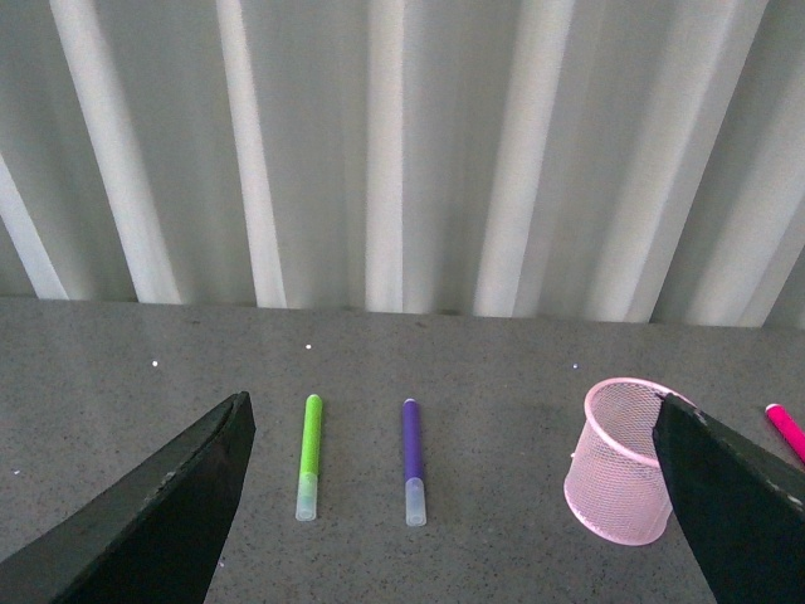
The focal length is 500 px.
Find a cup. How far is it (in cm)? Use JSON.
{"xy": [623, 462], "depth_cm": 34.4}
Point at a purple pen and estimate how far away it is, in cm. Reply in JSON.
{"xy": [411, 459], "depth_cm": 43.8}
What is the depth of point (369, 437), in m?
0.47
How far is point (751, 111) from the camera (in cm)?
55.4
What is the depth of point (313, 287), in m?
0.66
